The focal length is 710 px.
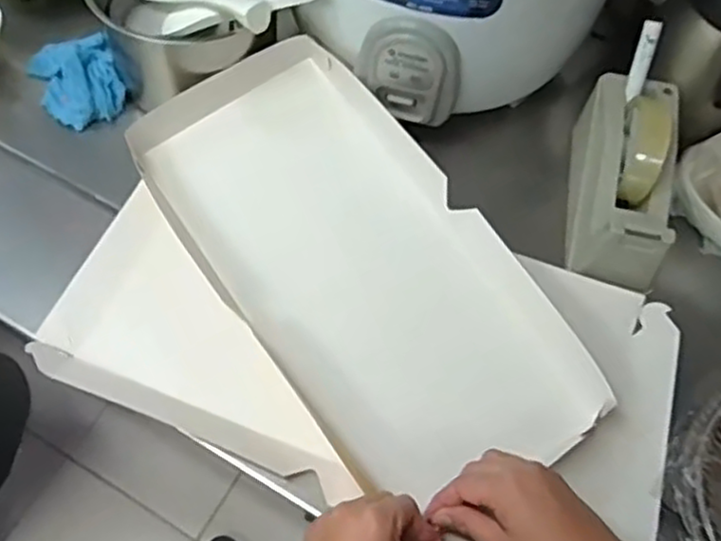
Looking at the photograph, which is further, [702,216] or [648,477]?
[702,216]

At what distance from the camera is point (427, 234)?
652 mm

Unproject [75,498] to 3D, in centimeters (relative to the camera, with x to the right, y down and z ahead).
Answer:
(-54.5, 43.6, 132.5)

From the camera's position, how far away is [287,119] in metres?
0.703

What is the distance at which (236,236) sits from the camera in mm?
664

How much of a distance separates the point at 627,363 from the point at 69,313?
0.497 meters

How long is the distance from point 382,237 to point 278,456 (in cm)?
21.9

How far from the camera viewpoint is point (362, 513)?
453mm

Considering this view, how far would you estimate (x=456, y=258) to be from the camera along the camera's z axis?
64.2 centimetres

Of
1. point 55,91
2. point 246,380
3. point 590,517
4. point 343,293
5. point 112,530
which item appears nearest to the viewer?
point 590,517

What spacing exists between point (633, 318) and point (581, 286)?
54mm

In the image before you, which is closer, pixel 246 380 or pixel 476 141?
pixel 246 380

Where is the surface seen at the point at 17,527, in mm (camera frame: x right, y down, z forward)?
(-641, 480, 1291)

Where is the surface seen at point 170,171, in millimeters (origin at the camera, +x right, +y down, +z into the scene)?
(-188, -98, 688)

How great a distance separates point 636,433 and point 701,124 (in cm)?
35.1

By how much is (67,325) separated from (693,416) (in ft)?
1.759

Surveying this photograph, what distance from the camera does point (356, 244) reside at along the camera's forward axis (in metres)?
0.660

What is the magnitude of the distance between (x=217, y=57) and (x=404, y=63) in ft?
0.614

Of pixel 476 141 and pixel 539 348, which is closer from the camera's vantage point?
pixel 539 348

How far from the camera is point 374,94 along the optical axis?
2.262 ft

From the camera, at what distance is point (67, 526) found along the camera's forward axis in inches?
50.78

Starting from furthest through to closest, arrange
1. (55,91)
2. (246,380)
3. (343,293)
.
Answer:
(55,91), (343,293), (246,380)

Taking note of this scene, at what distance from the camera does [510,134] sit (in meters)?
0.810
